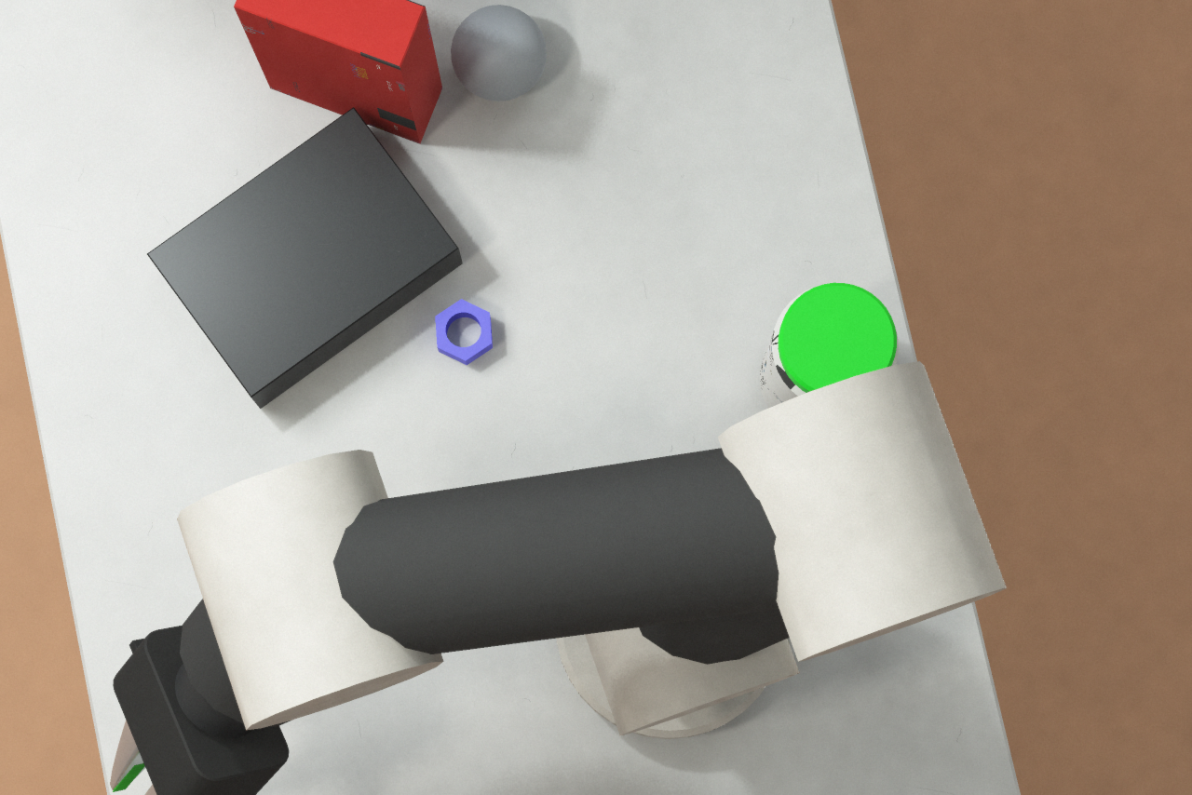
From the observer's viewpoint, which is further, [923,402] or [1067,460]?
[1067,460]

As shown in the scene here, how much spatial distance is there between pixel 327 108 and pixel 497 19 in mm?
122

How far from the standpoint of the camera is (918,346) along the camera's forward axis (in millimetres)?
2432

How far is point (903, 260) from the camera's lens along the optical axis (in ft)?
8.015

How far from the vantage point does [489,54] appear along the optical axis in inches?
63.76

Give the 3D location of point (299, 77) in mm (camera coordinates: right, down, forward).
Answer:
(-172, -185, 1613)

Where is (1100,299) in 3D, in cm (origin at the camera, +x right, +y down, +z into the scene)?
(44.2, -8.6, 243.8)

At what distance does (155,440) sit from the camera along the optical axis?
5.386 feet

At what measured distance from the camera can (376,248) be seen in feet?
5.286

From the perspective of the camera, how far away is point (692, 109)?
1.671 metres

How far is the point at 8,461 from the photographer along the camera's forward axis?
95.15 inches

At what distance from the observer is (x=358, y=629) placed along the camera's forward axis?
4.297 ft

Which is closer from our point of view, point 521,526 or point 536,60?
point 521,526

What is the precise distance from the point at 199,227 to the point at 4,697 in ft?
2.939

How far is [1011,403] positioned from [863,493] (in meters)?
1.228

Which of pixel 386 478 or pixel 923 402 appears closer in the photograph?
pixel 923 402

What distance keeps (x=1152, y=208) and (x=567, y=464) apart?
97.8cm
